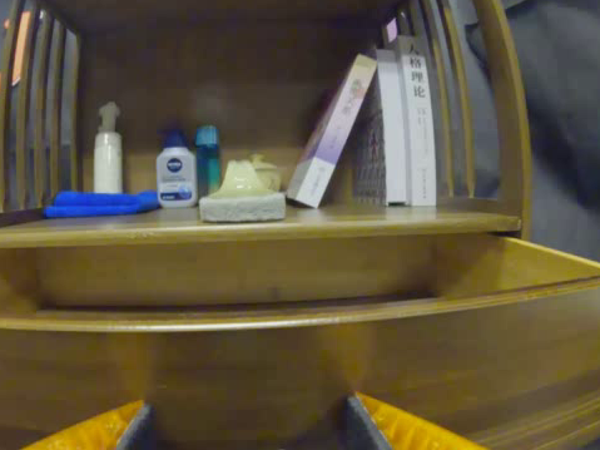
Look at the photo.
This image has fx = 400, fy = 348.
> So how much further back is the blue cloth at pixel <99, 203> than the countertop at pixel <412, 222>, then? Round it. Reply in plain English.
The blue cloth at pixel <99, 203> sits 14 cm further back.
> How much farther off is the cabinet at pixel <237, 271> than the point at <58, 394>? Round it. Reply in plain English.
33 cm more distance.
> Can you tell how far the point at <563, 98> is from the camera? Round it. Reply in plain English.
Maybe 72 cm.
